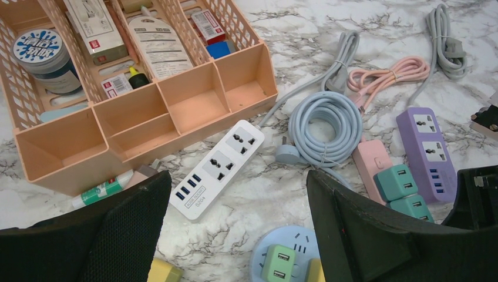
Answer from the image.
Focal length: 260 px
Which side of the purple power strip would you tap to send it toward the middle of the picture, left or right? right
Scanning the image left to right, which of the purple power strip or the round blue socket hub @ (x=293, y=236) would the arm reach last? the purple power strip
For the teal USB plug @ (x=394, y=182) to be deleted by the crop, which half of the frame should be trimmed off, left or right? right
If x-coordinates increased from the right edge toward the left edge, would the round blue socket hub have a lower x-coordinate than the teal USB plug? no
